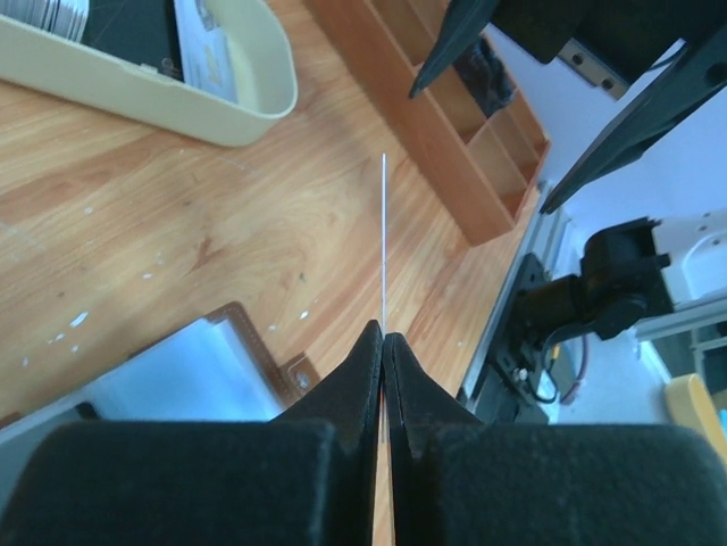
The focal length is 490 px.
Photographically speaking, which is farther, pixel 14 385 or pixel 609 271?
pixel 609 271

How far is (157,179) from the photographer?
0.897ft

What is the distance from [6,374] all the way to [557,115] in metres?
0.708

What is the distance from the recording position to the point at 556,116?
0.701 m

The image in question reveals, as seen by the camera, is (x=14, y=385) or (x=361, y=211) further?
(x=361, y=211)

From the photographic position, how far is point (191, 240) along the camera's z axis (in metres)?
0.274

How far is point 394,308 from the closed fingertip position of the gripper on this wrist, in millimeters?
228

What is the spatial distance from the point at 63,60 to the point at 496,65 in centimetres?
43.8

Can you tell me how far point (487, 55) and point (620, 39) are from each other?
308mm

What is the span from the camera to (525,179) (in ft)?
1.842

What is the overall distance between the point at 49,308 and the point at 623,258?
41.7 cm

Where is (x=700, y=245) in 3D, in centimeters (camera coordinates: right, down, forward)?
(27.5, -2.3, 38.4)

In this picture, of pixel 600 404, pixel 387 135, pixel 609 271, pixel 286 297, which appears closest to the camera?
pixel 286 297

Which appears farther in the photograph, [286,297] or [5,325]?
[286,297]

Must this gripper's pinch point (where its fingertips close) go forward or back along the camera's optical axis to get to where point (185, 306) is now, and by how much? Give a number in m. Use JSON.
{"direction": "forward", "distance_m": 0.109}

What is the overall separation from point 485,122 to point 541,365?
25.7cm

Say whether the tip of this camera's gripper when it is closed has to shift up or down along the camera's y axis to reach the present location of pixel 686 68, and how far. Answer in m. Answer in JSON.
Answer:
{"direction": "up", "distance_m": 0.101}

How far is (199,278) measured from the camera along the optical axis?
270mm

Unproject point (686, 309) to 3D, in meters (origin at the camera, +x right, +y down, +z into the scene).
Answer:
(0.502, 0.057, 0.730)

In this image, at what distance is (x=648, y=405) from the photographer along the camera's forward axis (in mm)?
710

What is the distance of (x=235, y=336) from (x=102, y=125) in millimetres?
131

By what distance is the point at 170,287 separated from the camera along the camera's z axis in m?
0.256

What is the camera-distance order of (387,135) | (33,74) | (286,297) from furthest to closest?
(387,135), (286,297), (33,74)

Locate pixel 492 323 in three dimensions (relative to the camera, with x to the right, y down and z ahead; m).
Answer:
(0.126, 0.049, 0.471)

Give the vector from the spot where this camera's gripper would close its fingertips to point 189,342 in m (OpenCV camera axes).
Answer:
(-0.088, 0.012, 0.082)

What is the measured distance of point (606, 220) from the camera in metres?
0.747

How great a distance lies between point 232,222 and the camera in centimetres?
29.8
